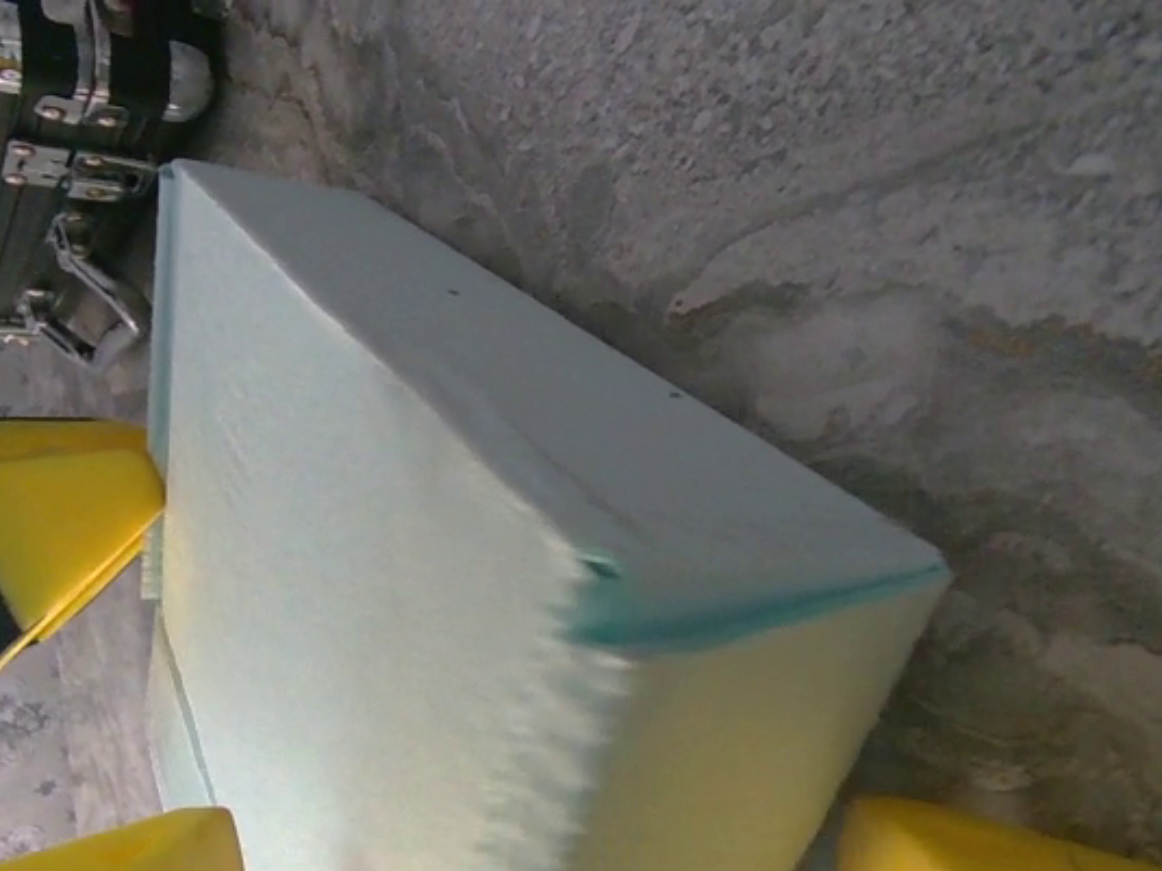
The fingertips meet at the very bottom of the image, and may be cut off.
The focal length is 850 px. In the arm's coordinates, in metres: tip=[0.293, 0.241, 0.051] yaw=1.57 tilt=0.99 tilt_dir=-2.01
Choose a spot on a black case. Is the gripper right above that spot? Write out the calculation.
Black case: pixel (44, 109)
Going straight down, the gripper lands at: (542, 843)
Offset right in the image ≈ -0.192 m
Offset up in the image ≈ 0.140 m
Image right, in the arm's axes = (cos(yaw), sin(yaw)) = (cos(1.57), sin(1.57)) = (0.001, 1.000)
Image up, in the arm's axes = (-sin(yaw), cos(yaw)) = (-1.000, 0.001)
Move = offset right × image right + offset up × image up = -0.192 × (0.001, 1.000) + 0.140 × (-1.000, 0.001) = (-0.140, -0.192) m
Goal = tip + move = (0.293, 0.241) + (-0.140, -0.192) = (0.153, 0.049) m
Length of the move = √((-0.140)² + (-0.192)²) = 0.238 m
Lined up (within 0.02 m)? 0.238 ≥ 0.02, so no
